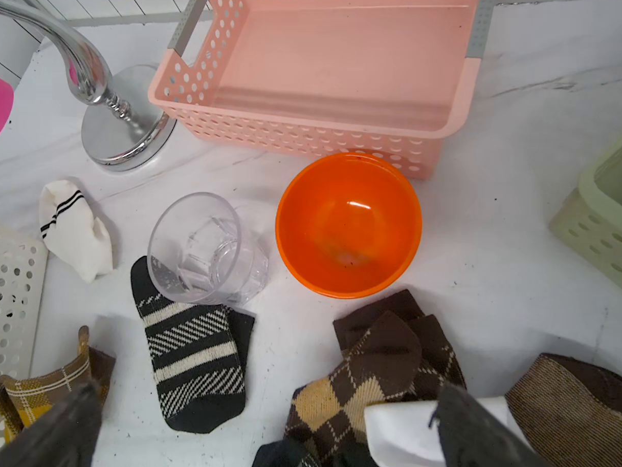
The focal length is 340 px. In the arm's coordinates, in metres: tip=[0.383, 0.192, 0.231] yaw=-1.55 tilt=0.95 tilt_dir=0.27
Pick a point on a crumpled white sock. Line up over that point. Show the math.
Crumpled white sock: pixel (395, 440)
Spot straight below the gripper: (348, 396)
Offset right in the picture ≈ 0.029 m
Offset up in the picture ≈ -0.023 m
Picture right, in the arm's axes = (cos(yaw), sin(yaw)) = (cos(-1.55), sin(-1.55)) = (0.021, -1.000)
Picture up, in the arm's axes = (-sin(yaw), cos(yaw)) = (1.000, 0.021)
Move = offset right * picture right + offset up * picture up = 0.029 * (0.021, -1.000) + (-0.023) * (1.000, 0.021) = (-0.022, -0.029) m
Target = tip + move = (0.383, 0.192) + (-0.022, -0.029) = (0.361, 0.163) m
Distance to move = sqrt((-0.022)^2 + (-0.029)^2) = 0.036 m
Lined up before the move (within 0.02 m)? 0.036 >= 0.02, so no
